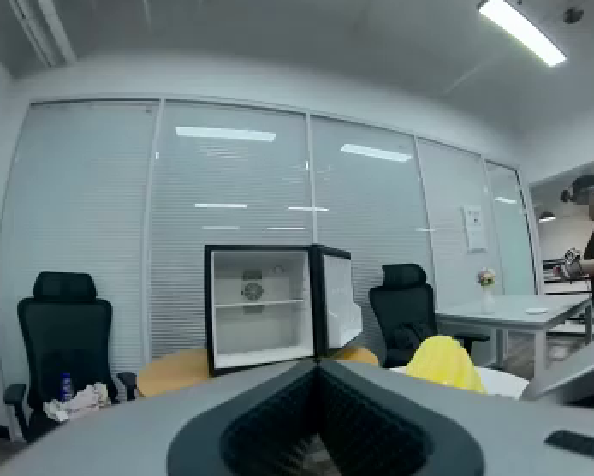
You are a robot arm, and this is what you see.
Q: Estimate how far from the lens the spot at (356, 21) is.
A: 2265 mm
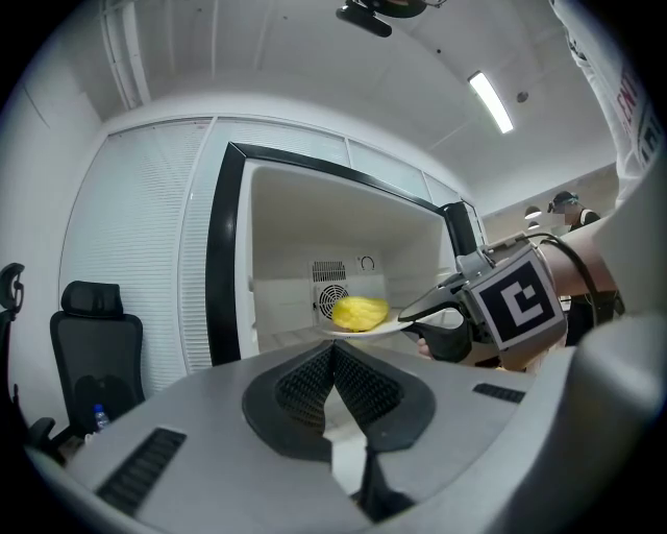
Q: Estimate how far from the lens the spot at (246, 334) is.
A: 108 mm
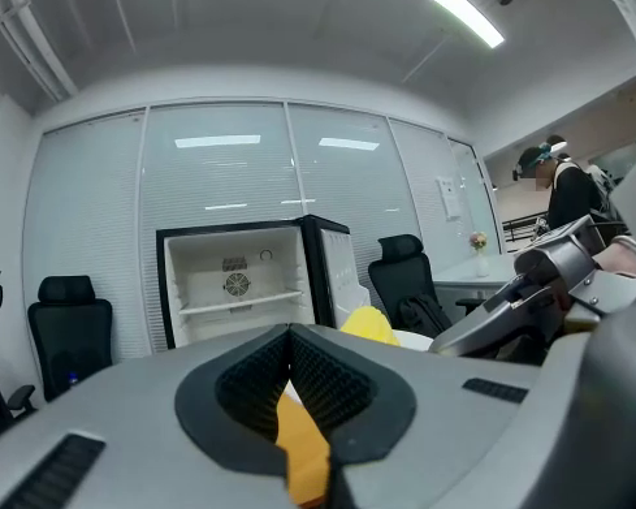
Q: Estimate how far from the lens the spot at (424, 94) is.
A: 2160 mm
